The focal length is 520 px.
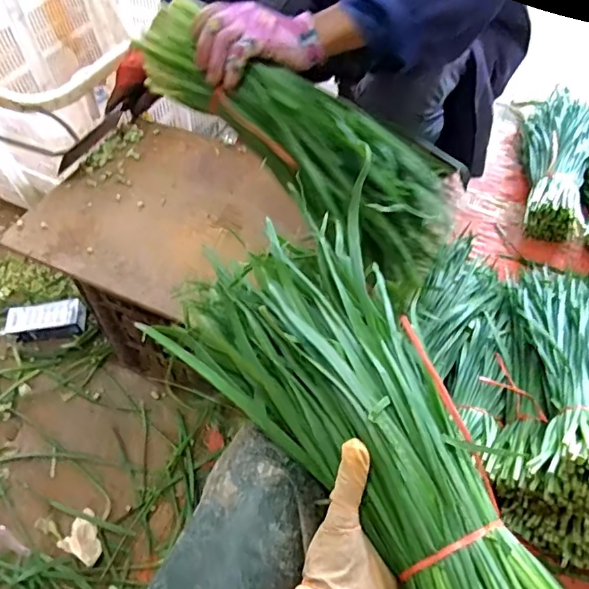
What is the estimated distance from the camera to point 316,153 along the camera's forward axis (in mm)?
588

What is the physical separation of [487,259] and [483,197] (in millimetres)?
196

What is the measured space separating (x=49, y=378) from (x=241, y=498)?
26.83 inches

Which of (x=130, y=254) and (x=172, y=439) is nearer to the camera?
(x=130, y=254)

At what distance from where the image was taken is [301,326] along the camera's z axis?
16.14 inches

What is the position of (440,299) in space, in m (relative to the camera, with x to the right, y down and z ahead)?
(0.257, 0.009, 0.911)

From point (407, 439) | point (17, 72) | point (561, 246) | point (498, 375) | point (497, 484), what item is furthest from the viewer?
point (17, 72)

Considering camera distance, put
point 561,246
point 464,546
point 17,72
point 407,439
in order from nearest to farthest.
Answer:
1. point 464,546
2. point 407,439
3. point 561,246
4. point 17,72

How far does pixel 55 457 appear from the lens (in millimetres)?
838

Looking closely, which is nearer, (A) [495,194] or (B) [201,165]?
(B) [201,165]

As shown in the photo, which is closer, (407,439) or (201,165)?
(407,439)

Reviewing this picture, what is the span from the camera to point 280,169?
24.59 inches

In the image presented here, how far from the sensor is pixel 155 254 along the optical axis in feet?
2.363

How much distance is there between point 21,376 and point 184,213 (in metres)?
0.454

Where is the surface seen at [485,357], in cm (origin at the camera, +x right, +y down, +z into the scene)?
(32.2, 10.6, 86.9)

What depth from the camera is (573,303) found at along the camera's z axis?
2.883 feet

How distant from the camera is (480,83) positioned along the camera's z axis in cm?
87.4

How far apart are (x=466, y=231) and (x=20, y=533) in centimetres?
93.5

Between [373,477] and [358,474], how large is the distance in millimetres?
15

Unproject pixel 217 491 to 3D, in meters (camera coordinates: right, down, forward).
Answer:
(-0.058, 0.150, 0.387)

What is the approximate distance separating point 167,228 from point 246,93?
226 millimetres

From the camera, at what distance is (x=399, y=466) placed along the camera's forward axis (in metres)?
0.356

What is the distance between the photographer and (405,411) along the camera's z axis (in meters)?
0.377
